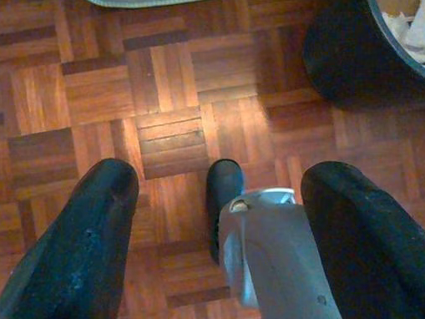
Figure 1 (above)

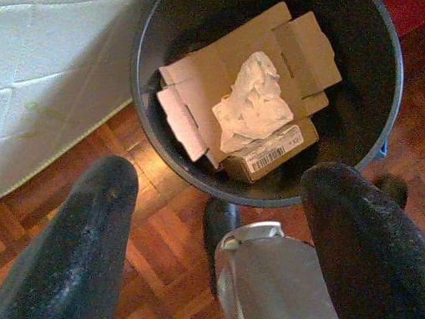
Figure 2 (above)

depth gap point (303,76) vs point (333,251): 0.37 m.
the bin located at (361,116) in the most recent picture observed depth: 0.40 m.
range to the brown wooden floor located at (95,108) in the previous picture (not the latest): 0.63 m.
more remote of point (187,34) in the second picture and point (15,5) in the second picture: Point (187,34) in the second picture.
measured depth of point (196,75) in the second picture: 0.48 m.
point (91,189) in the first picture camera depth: 0.08 m.
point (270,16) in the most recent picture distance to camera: 0.44 m.
